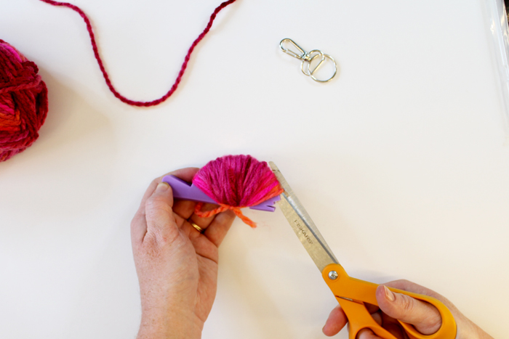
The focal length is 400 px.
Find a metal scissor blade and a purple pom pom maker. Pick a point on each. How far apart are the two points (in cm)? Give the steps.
Metal scissor blade: at (302, 225), depth ≈ 34.9 cm
Purple pom pom maker: at (201, 197), depth ≈ 35.4 cm
Gap in the image plane ≈ 9.2 cm
Depth gap = 35.4 - 34.9 = 0.5 cm
Distance = sqrt(gap in the image plane^2 + depth gap^2) = sqrt(9.2^2 + 0.5^2) = 9.2 cm
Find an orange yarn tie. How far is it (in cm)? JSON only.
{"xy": [222, 210], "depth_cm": 34.9}
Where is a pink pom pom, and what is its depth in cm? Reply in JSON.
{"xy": [236, 184], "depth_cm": 34.0}
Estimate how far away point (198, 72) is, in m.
0.393
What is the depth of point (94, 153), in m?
0.392
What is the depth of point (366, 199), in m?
0.389
